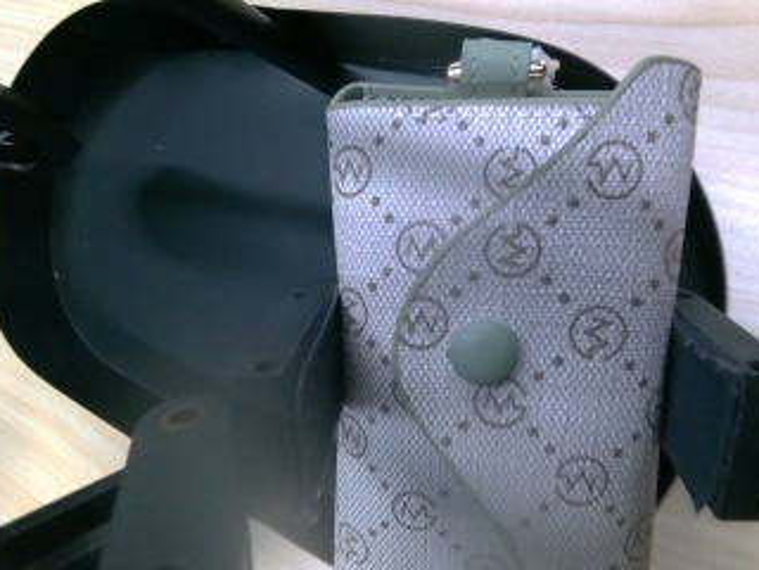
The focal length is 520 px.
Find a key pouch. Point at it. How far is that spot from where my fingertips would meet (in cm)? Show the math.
Where the fingertips would meet: pixel (481, 314), depth ≈ 11.2 cm
Key pouch: pixel (508, 321), depth ≈ 7.5 cm
Forward = object depth − fingertip depth = 7.5 − 11.2 = -3.7 cm
Right of the fingertips ≈ 0.1 cm
Down from the fingertips ≈ -0.1 cm
Total distance = √(forward² + right² + down²) = √((-3.7)² + 0.1² + (-0.1)²) = 3.7 cm
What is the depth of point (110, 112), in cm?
23.5
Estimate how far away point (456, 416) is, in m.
0.079
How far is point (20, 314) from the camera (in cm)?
22.4
